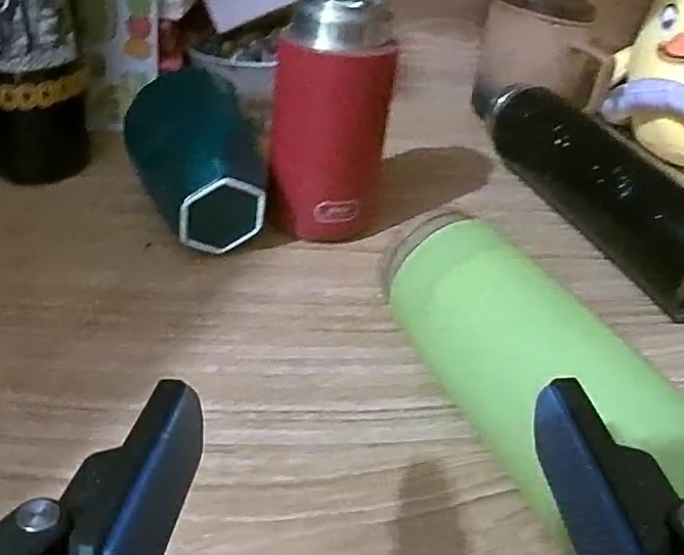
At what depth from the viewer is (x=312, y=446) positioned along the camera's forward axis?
23.1 cm

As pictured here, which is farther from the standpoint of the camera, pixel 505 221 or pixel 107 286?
pixel 505 221

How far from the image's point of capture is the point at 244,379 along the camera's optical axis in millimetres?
254

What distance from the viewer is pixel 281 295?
30.2 centimetres

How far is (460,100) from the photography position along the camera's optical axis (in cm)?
54.6

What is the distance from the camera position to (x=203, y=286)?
0.30 metres

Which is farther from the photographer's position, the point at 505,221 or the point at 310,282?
the point at 505,221

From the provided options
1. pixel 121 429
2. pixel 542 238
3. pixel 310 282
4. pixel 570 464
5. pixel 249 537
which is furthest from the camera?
pixel 542 238

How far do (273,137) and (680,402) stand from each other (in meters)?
0.23

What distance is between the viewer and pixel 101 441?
0.710 feet

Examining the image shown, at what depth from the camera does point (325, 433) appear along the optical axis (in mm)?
236

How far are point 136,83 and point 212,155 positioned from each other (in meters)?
0.15

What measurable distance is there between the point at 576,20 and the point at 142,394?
0.41 metres

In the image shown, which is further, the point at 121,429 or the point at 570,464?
the point at 121,429

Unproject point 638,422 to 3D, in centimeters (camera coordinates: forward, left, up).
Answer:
(17.1, -8.8, -4.5)

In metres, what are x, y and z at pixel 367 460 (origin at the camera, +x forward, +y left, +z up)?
(0.227, -0.009, -0.068)

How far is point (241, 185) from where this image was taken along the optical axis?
0.962ft

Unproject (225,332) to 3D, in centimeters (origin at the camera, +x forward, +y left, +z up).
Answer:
(27.5, 5.1, -2.4)

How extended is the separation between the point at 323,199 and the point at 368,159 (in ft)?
0.10

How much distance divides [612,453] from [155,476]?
0.07 m

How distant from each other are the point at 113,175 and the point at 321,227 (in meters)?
0.14

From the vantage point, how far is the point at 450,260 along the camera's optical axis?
0.24m

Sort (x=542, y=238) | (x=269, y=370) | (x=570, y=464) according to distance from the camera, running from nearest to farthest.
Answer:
(x=570, y=464) < (x=269, y=370) < (x=542, y=238)
